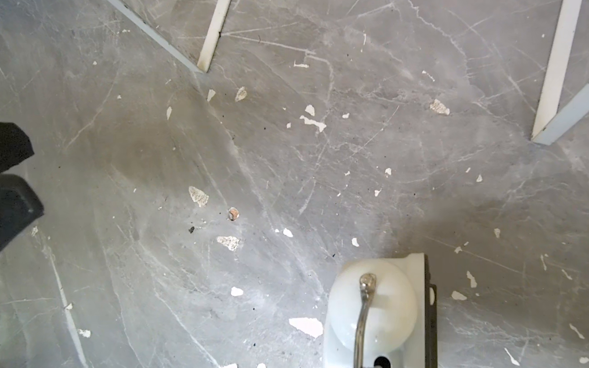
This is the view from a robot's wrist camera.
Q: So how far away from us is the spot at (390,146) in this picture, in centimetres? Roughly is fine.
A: approx. 22 centimetres
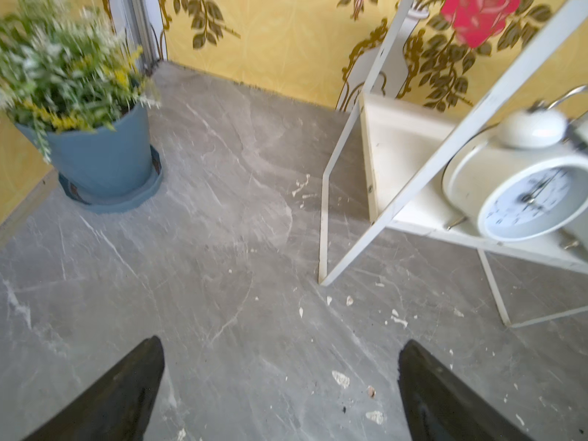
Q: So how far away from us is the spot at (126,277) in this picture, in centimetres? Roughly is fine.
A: approx. 29 centimetres
